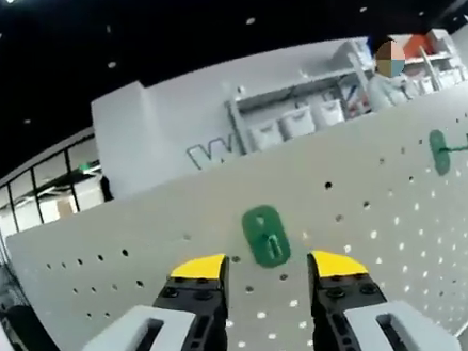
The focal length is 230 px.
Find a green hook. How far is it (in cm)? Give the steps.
Pixel: (265, 236)
Edges: (248, 243), (284, 229)
Span in the image = √((284 − 248)² + (243 − 229)²) = 39 px
Real span ≈ 2.6 cm
Depth = focal length × real span / span in the image = 230 × 2.6 / 39 = 15.3 cm
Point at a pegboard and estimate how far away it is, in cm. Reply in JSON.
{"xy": [388, 208], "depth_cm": 15.7}
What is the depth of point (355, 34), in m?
2.965
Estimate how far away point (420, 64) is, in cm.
266.7
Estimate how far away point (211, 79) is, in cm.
271.6
